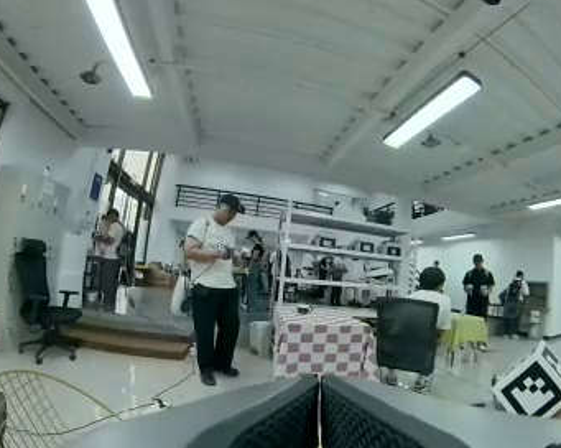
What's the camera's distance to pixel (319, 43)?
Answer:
1.890 m.
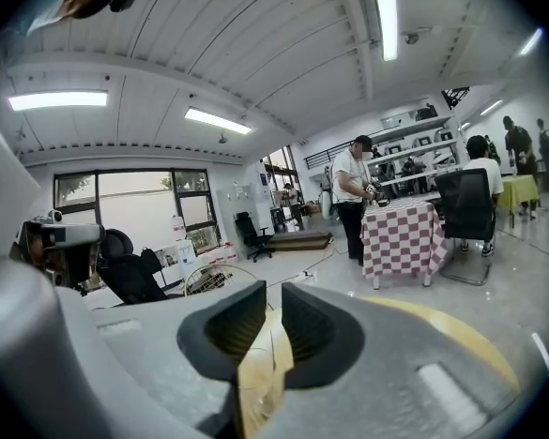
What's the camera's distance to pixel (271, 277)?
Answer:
2.211 m.
